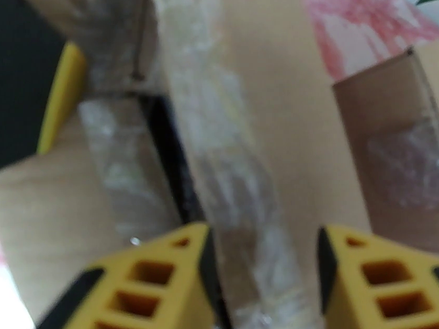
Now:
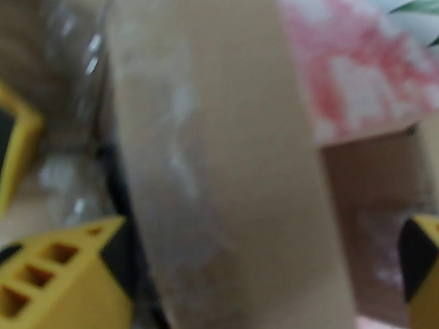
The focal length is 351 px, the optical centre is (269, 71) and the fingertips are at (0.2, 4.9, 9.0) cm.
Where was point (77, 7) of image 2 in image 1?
out of view
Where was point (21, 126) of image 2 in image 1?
[69, 55]
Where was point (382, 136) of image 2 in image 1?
[384, 63]
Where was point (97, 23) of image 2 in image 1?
out of view
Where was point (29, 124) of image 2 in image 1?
[76, 55]
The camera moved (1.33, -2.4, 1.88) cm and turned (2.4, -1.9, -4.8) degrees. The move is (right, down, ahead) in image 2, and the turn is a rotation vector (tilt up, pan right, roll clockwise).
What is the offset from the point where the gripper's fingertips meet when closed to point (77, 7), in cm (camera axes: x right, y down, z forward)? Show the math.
In image 1: out of view, so can't triangulate
Estimated depth ≈ 11.4 cm
Right of the camera ≈ -7.2 cm
Down from the camera ≈ -2.4 cm
Offset = (right, down, depth) − fingertips = (-7.2, -2.4, 11.4) − (0.2, 4.9, 9.0) = (-7.4, -7.3, 2.4) cm
Between the fingers? no
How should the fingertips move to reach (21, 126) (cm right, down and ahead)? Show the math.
In image 1: (69, 55)
Lens distortion: too large to triangulate
Estimated depth ≈ 7.3 cm
Right of the camera ≈ -6.6 cm
Down from the camera ≈ 1.5 cm
Offset = (right, down, depth) − fingertips = (-6.6, 1.5, 7.3) − (0.2, 4.9, 9.0) = (-6.8, -3.4, -1.7) cm
Between the fingers? no
